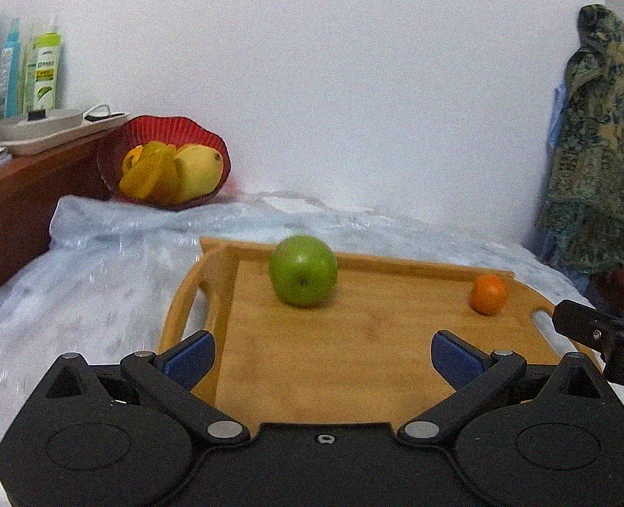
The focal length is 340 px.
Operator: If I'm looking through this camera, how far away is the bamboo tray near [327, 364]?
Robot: 23.4 cm
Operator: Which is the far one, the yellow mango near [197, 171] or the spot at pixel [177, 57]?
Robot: the spot at pixel [177, 57]
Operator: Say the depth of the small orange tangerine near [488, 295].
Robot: 30.4 cm
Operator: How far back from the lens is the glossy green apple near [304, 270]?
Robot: 26.4 cm
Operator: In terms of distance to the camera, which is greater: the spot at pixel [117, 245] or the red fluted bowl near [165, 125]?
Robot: the red fluted bowl near [165, 125]
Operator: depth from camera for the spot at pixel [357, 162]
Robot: 63.9 cm
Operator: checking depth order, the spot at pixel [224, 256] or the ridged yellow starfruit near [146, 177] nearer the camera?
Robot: the spot at pixel [224, 256]
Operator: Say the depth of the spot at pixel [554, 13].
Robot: 45.9 cm
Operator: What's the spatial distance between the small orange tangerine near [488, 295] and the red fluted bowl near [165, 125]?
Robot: 55.9 cm
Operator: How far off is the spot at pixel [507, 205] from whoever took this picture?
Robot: 68.8 cm
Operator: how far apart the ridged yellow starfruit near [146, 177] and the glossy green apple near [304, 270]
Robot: 27.3 cm
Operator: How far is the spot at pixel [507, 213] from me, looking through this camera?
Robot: 69.7 cm
